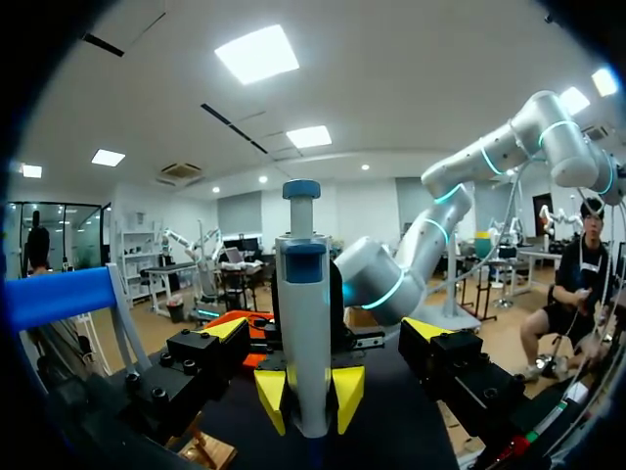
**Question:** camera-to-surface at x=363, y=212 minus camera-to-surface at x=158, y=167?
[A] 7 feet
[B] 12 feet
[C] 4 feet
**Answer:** A

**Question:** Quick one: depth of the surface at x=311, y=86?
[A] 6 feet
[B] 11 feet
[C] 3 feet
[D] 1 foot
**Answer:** A

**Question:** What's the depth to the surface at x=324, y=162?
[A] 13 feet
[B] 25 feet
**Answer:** A

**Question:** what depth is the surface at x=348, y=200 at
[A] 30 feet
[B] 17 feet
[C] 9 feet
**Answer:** B

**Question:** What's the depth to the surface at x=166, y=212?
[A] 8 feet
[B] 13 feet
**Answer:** B

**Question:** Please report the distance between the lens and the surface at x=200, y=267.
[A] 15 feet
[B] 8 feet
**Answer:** B

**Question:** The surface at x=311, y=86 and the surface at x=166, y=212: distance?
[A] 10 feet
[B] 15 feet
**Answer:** B

